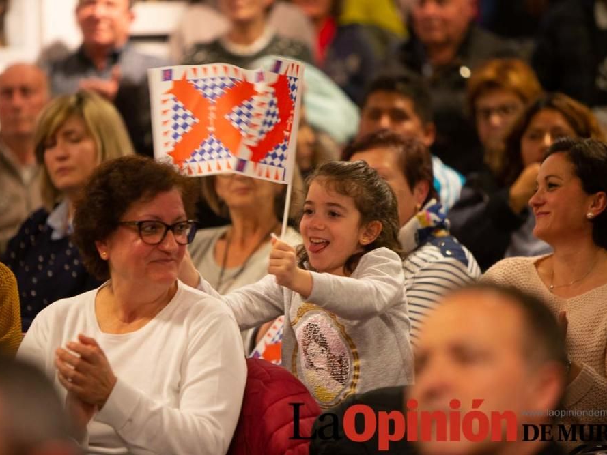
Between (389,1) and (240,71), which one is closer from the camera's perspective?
(240,71)

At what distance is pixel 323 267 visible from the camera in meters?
5.88

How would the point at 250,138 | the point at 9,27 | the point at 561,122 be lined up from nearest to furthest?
the point at 250,138, the point at 561,122, the point at 9,27

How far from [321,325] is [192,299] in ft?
1.58

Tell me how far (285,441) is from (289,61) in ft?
5.02

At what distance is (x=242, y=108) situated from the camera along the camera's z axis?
6.35 metres

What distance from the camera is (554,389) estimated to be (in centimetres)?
343

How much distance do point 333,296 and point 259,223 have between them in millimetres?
2635

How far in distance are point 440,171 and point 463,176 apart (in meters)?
1.37

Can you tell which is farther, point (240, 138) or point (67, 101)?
point (67, 101)

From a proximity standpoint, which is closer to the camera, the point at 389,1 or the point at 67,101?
the point at 67,101

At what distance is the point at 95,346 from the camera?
476 cm

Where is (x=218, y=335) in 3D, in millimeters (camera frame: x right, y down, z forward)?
(-202, 258, 5220)

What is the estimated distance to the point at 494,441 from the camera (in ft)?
11.3

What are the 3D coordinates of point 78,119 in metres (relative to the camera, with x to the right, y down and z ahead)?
(-0.89, -0.43, 8.68)

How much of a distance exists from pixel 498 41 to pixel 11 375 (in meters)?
8.77

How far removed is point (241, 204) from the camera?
795 centimetres

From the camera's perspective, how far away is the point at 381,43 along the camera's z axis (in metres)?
12.7

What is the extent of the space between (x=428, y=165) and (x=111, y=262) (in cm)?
207

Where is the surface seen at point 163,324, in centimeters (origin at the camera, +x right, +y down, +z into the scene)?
(-34, 24, 535)

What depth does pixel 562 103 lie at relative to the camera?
825cm

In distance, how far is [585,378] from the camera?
582cm

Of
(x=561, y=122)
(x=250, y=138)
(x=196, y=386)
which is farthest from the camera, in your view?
(x=561, y=122)
